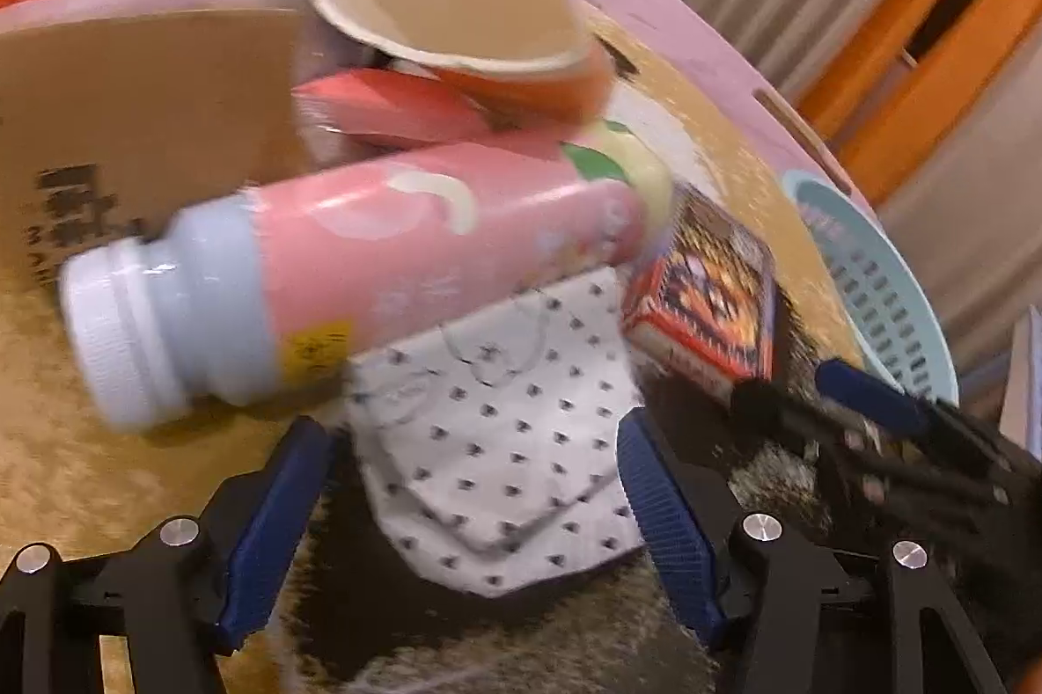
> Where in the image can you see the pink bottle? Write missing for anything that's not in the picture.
column 371, row 267
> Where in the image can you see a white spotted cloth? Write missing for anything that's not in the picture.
column 503, row 452
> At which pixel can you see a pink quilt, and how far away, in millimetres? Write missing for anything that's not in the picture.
missing
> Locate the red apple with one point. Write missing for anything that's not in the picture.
missing
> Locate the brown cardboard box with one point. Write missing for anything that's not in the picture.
column 125, row 127
